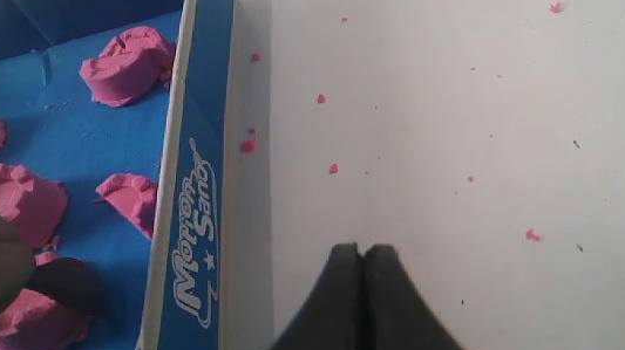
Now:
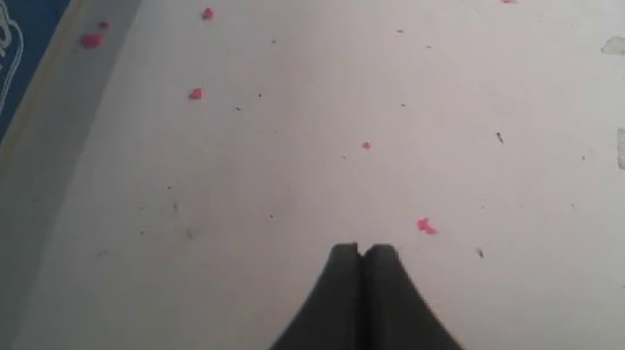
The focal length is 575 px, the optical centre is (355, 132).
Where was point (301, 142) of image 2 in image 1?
[420, 189]
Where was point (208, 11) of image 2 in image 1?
[320, 97]
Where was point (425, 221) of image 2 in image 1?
[530, 232]
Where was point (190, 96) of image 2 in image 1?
[330, 171]
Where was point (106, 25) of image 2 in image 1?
[253, 130]
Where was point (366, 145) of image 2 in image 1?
[470, 179]
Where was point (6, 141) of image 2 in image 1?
[223, 242]
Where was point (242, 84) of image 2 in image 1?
[363, 152]
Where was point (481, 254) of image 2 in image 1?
[581, 249]
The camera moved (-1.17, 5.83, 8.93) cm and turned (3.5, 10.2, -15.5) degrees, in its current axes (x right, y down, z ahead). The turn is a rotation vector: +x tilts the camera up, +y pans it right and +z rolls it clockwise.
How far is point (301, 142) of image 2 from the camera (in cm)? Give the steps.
In image 1: (420, 189)
Lens distortion: small
Without the rotation = (420, 189) rotated by (-3.5, -10.2, 15.5) degrees = (296, 226)
Disparity in y = 226 − 142 = 84 px
Pixels from centre = 226 − 132 = 94 px
Depth = (focal length × move down − pixels from centre × move ahead) / disparity = (575 × 5.83 − 94 × 8.93) / 84 = (3352.25 − 839.42) / 84 = 2512.83 / 84 = 29.9 cm
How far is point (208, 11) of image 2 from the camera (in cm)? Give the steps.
In image 1: (320, 97)
Lens distortion: small
Without the rotation = (320, 97) rotated by (-3.5, -10.2, 15.5) degrees = (223, 109)
Disparity in y = 109 − 11 = 98 px
Pixels from centre = 109 − 132 = -23 px
Depth = (focal length × move down − pixels from centre × move ahead) / disparity = (575 × 5.83 − (-23) × 8.93) / 98 = (3352.25 − (-205.39)) / 98 = 3557.64 / 98 = 36.3 cm
